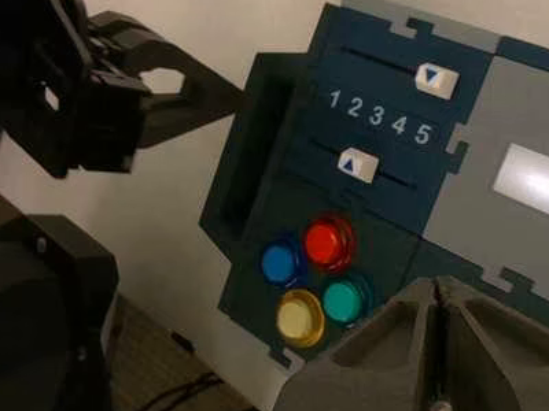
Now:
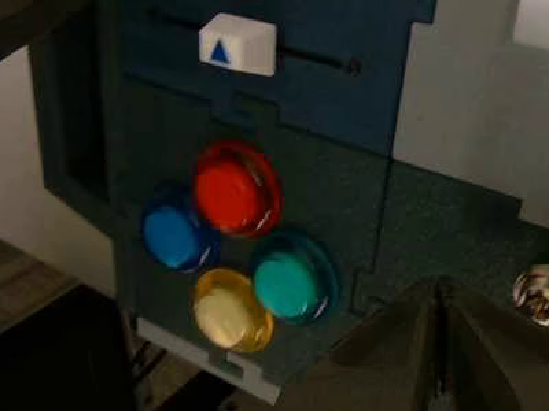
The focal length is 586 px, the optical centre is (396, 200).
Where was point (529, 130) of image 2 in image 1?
[493, 233]
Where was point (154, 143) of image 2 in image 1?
[285, 208]
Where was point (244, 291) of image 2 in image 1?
[313, 304]
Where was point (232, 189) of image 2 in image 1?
[328, 240]
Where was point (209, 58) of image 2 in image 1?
[342, 167]
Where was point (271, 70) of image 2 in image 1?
[370, 180]
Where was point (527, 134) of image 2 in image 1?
[492, 235]
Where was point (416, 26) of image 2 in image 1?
[448, 174]
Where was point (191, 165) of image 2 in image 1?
[305, 222]
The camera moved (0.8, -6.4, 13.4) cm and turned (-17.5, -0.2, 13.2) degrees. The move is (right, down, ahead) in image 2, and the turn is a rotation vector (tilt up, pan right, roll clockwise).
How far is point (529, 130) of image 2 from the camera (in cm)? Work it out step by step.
Match in image 1: (493, 233)
Lens distortion: small
Corrected for the turn = (493, 233) rotated by (17.5, 0.2, -13.2) degrees = (483, 28)
Parallax in y = 28 - 130 = -102 px
Pixels from centre = 28 - 200 = -172 px
Depth = (focal length * move down - pixels from centre * move ahead) / parallax = (586 * (-6.4) - (-172) * 13.4) / (-102) = (-3750.4 - (-2304.8)) / (-102) = -1445.6 / (-102) = 14.2 cm
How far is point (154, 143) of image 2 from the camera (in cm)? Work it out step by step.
Match in image 1: (285, 208)
Lens distortion: small
Corrected for the turn = (285, 208) rotated by (17.5, 0.2, -13.2) degrees = (267, 52)
Parallax in x = 267 - 154 = 113 px
Pixels from centre = 267 - 396 = -129 px
Depth = (focal length * move right - pixels from centre * move ahead) / parallax = (586 * 0.8 - (-129) * 13.4) / 113 = (468.8 - (-1728.6)) / 113 = 2197.4 / 113 = 19.4 cm
